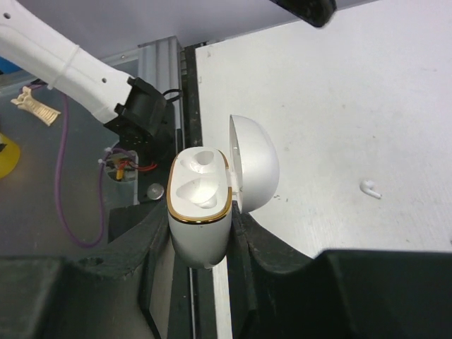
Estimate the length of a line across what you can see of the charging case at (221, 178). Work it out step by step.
Real size ≈ 5.4 cm
Endpoints: (172, 241), (262, 128)
Apparent size = √((262 - 172)² + (241 - 128)²) = 144 px
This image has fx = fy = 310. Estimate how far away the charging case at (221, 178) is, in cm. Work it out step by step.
Distance from the camera = focal length · real size / apparent size = 310 · 5.4 / 144 = 11.6 cm
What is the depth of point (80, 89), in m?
0.391
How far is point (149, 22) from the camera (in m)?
0.652
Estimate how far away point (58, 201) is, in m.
0.566
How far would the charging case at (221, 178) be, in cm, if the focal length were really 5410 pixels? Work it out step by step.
Distance from the camera = focal length · real size / apparent size = 5410 · 5.4 / 144 = 202.9 cm
